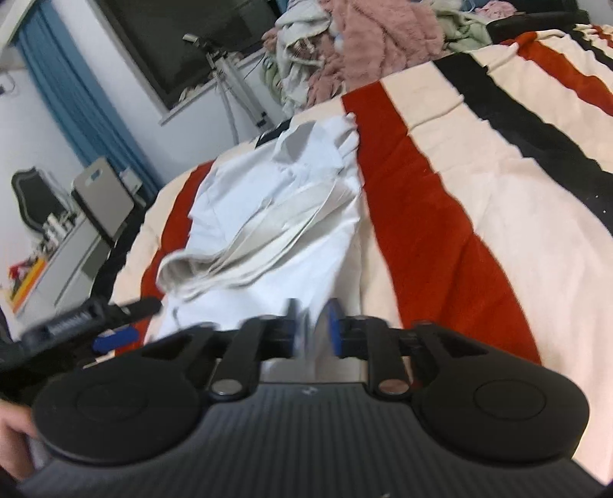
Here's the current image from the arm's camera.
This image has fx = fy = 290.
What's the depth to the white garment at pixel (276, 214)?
Around 9.0 inches
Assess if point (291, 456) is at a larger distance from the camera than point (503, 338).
No
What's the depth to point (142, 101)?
Around 57.4 inches
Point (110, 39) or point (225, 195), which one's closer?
Point (225, 195)
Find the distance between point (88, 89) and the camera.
Around 49.1 inches
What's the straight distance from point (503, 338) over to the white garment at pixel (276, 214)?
Around 7.5 inches
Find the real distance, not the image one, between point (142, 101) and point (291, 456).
Around 79.4 inches
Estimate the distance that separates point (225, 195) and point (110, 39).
Around 72.2 inches
